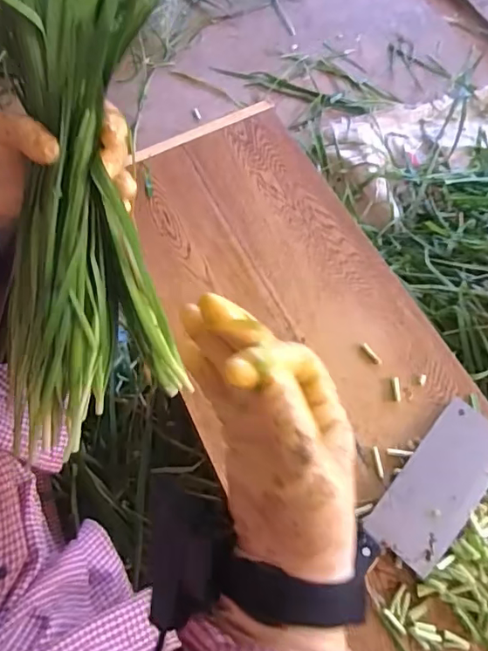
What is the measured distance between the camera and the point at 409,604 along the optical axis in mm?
536

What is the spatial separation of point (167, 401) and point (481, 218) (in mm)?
606

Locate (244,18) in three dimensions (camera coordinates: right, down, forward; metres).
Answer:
(-0.008, -0.755, 1.155)

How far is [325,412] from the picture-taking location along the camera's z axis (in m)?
0.28

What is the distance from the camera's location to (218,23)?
3.767ft

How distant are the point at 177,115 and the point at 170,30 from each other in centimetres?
25.2

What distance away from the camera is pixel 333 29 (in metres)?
1.14

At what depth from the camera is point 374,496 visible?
0.57m

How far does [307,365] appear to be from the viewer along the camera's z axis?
278 mm

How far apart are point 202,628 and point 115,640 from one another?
0.594ft

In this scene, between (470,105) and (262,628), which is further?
(470,105)

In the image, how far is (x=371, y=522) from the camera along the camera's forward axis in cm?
54.9

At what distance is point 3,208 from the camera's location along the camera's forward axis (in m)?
0.37

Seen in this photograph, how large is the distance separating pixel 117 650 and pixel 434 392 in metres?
0.40

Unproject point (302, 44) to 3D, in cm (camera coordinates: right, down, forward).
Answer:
(12.6, -66.2, 112.1)

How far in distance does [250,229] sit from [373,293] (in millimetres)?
177

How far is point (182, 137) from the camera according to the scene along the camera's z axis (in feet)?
2.36

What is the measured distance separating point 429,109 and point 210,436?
2.839 feet

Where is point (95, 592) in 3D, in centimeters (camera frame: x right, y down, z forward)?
(-14.5, 24.2, 49.9)
